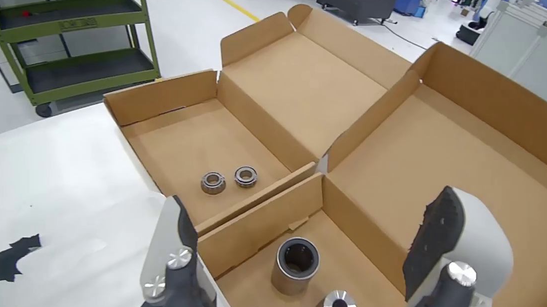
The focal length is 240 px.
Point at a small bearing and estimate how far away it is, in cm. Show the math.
Pixel: (212, 183)
Edges: (201, 183), (225, 183)
Size in the image = 225 - 201 = 24 px
Actual size ≈ 3.7 cm
Distance from the camera = focal length × actual size / size in the image = 240 × 3.7 / 24 = 37.0 cm
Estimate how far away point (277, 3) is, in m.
2.917
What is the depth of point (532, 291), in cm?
24.8
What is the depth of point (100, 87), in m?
1.227
